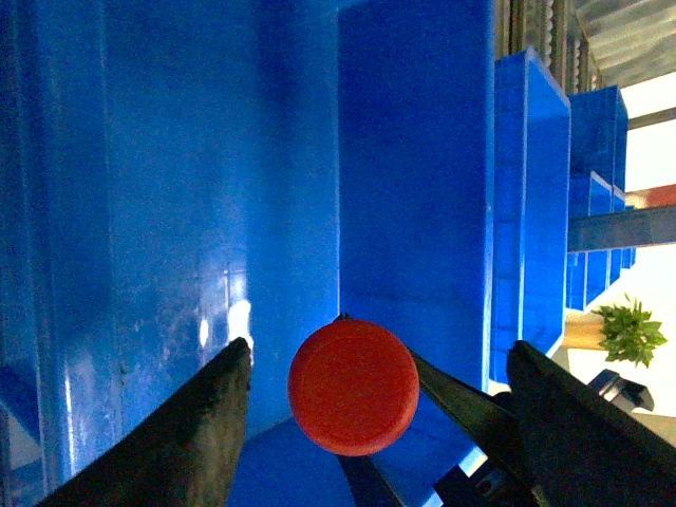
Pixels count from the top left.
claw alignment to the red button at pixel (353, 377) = Left: 0.004 metres / down: 0.021 metres
